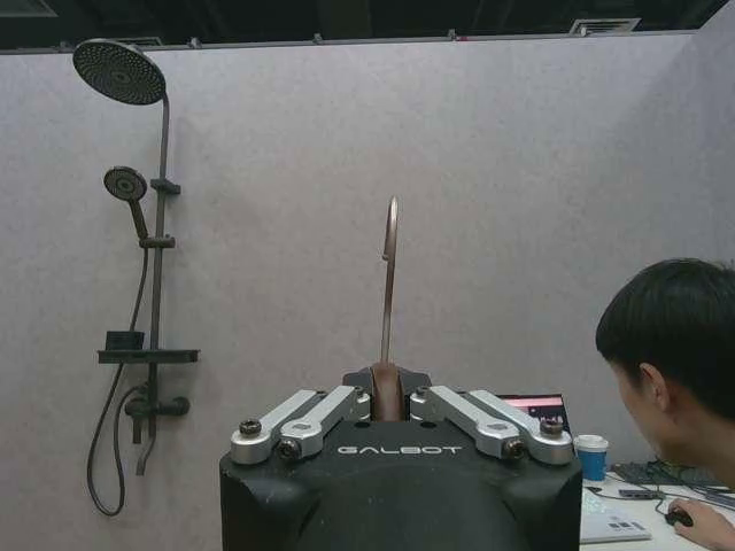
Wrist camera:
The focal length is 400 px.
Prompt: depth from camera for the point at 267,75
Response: 1.43 m.

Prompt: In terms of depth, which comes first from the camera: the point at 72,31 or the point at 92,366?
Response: The point at 92,366.

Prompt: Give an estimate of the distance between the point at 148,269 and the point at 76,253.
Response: 0.26 m.

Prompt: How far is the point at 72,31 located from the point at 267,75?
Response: 2.88 m.

